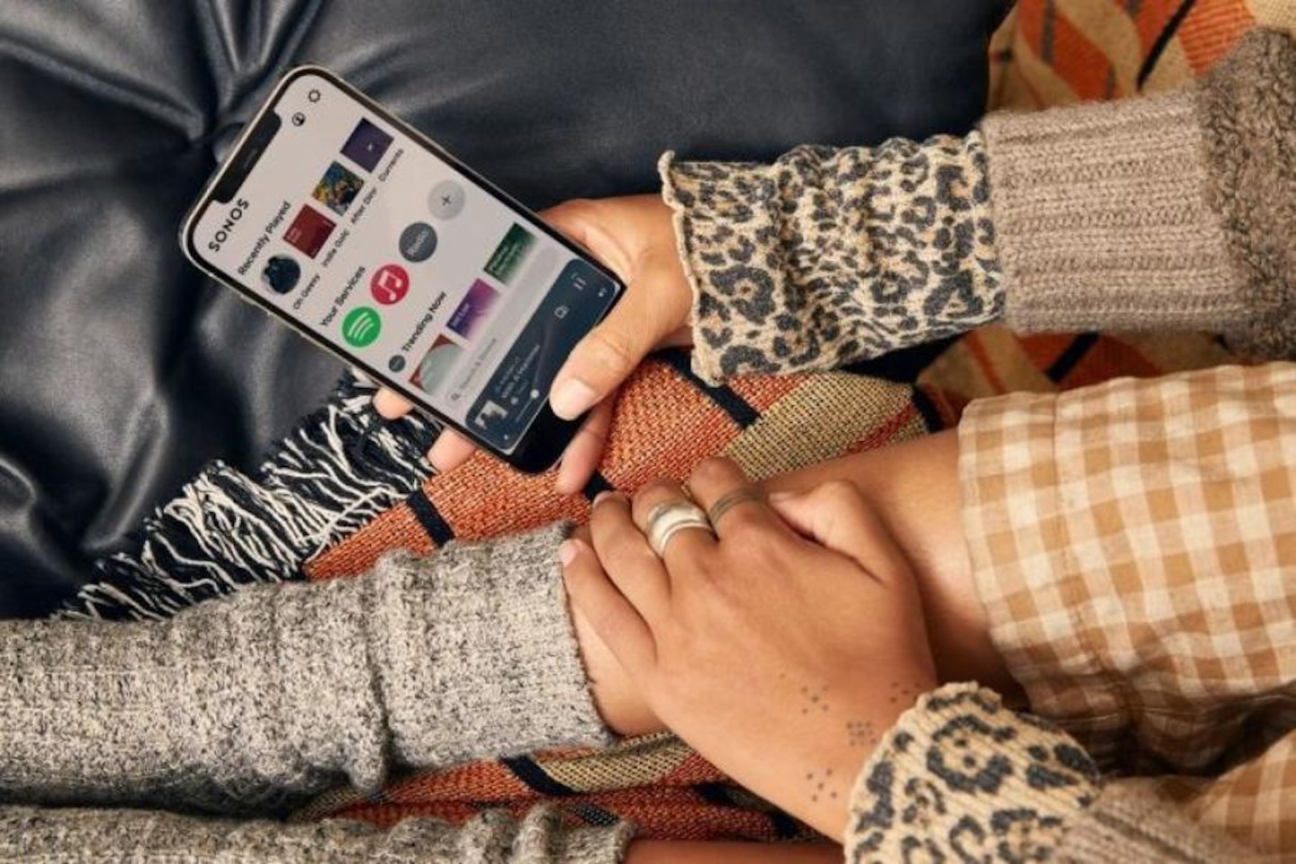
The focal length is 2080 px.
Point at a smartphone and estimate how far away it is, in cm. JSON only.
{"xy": [402, 265], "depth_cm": 71.4}
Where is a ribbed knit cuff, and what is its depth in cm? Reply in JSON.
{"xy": [1108, 220], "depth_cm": 70.1}
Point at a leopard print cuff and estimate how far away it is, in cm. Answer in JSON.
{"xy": [835, 251], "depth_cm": 71.9}
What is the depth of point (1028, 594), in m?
0.640
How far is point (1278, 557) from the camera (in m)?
0.622
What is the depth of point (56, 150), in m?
0.737
